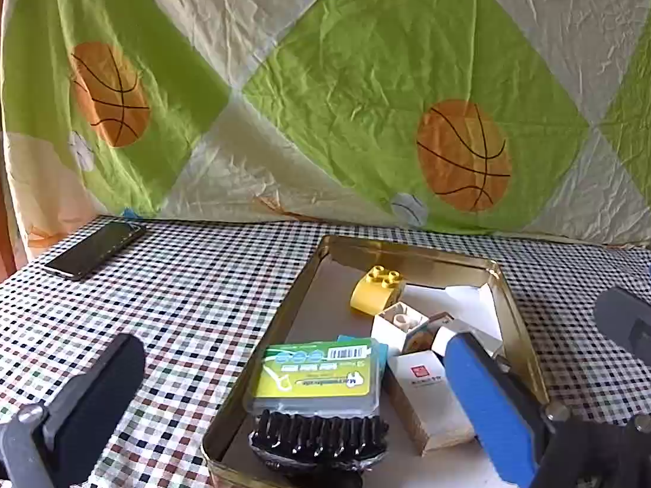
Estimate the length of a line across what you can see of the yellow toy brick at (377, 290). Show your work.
Real size ≈ 4.5 cm
Endpoints: (366, 313), (388, 269)
Size in the image = √((388 - 366)² + (313 - 269)²) = 49 px
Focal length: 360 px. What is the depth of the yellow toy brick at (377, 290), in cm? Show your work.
Distance from the camera = focal length · real size / size in the image = 360 · 4.5 / 49 = 33.1 cm
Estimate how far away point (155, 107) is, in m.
0.47
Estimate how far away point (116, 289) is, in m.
0.37
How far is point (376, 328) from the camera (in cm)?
26.9
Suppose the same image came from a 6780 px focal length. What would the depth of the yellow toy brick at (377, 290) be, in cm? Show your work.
Distance from the camera = focal length · real size / size in the image = 6780 · 4.5 / 49 = 622.7 cm
